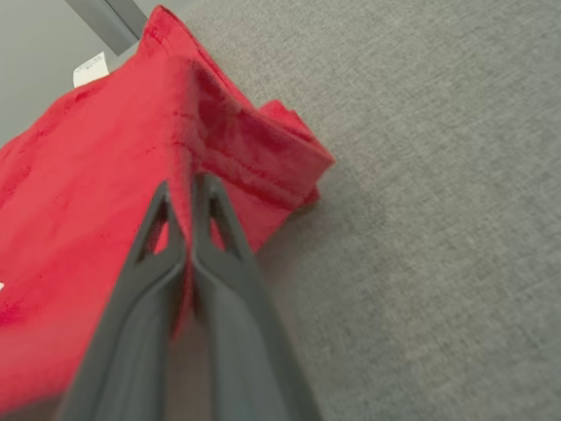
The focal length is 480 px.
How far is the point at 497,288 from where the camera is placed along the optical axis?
12.4cm

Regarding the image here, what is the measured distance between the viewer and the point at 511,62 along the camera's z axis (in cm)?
15.5

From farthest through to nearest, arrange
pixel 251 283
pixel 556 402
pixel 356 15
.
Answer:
pixel 356 15 > pixel 556 402 > pixel 251 283

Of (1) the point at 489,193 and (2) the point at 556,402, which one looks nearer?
(2) the point at 556,402

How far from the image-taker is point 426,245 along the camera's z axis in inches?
5.37

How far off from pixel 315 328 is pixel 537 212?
0.060 m

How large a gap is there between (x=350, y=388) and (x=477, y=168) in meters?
0.066

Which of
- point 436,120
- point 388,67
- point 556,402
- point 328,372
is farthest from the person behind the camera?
point 388,67

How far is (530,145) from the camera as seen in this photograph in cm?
13.8

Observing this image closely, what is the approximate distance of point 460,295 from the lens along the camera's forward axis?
0.416 ft

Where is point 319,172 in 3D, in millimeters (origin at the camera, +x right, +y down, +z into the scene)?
(12, -12, 149)

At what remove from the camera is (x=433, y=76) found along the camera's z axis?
0.166 meters

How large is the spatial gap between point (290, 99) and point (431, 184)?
0.069 meters

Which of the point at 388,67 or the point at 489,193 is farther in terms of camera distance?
the point at 388,67

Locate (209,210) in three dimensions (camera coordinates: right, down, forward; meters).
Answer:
(-0.013, 0.000, 0.092)

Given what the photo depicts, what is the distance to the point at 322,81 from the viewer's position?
0.616 ft

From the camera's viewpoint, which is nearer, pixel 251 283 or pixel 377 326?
pixel 251 283

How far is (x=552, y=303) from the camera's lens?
11.8 cm

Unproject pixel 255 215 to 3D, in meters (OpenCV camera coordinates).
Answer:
(-0.007, 0.001, 0.138)

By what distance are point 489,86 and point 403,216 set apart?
0.048 metres

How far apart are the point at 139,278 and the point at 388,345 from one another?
73 millimetres

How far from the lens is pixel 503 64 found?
156 millimetres

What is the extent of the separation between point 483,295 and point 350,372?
3.5 cm
